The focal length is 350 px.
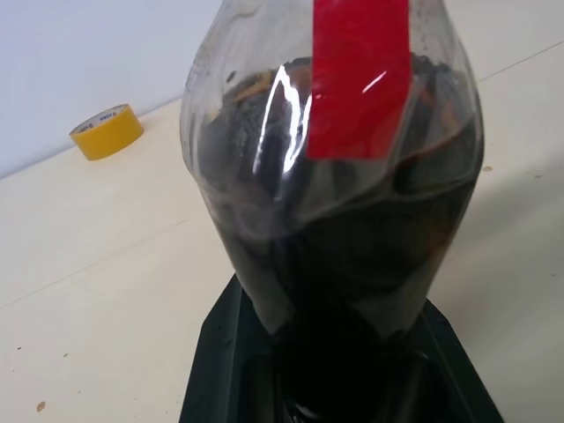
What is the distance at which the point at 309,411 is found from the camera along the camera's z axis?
0.07 m

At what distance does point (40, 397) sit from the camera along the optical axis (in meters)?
0.18

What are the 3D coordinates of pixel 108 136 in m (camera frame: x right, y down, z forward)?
(-0.232, -0.104, 0.465)

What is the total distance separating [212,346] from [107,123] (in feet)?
1.56

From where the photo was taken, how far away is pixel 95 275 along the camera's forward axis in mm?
255

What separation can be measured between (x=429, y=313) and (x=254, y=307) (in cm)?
3.6

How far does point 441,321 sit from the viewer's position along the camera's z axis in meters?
0.07

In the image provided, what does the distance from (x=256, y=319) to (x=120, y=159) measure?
1.445ft

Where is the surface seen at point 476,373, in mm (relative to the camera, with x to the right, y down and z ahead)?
(35, 28, 61)

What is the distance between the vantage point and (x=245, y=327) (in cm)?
6.5

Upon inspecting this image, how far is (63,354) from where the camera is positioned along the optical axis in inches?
7.74

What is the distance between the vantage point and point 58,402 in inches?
6.68

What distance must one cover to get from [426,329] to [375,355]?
0.01 metres

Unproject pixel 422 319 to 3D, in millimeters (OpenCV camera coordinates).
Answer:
(28, 21, 70)

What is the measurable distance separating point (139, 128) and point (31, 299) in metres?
0.31

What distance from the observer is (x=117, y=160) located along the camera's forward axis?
45.2cm

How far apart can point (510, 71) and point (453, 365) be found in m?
0.30

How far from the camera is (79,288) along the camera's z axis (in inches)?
9.78
